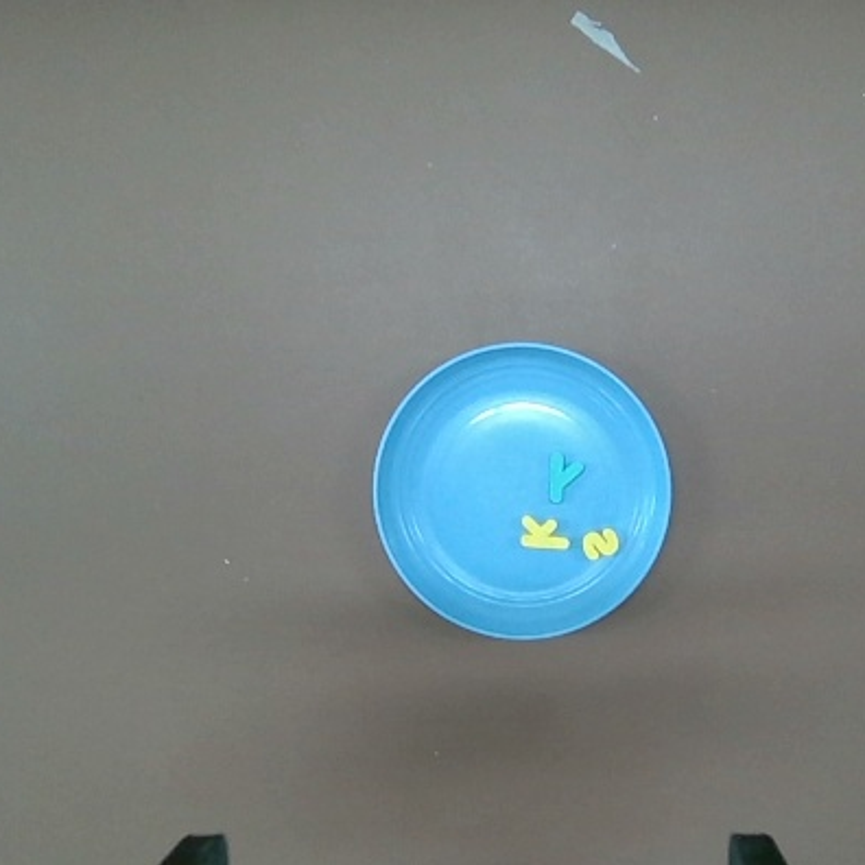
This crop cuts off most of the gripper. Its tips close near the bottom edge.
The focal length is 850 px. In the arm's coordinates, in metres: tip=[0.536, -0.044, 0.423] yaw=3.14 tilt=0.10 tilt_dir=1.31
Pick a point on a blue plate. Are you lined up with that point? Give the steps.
Blue plate: at (486, 470)
Going straight down, the gripper lands at: (535, 512)
Error right in the image ≈ -0.032 m
Error up in the image ≈ 0.029 m
Image right, in the arm's axes = (cos(yaw), sin(yaw)) = (cos(3.14), sin(3.14)) = (-1.000, 0.002)
Image up, in the arm's axes = (-sin(yaw), cos(yaw)) = (-0.002, -1.000)
Move = error right · image right + error up · image up = -0.032 · (-1.000, 0.002) + 0.029 · (-0.002, -1.000) = (0.032, -0.029) m
Goal = tip + move = (0.536, -0.044) + (0.032, -0.029) = (0.568, -0.073) m
Length of the move = √(0.032² + (-0.029)²) = 0.043 m
Lined up (within 0.02 m)? 0.043 ≥ 0.02, so no
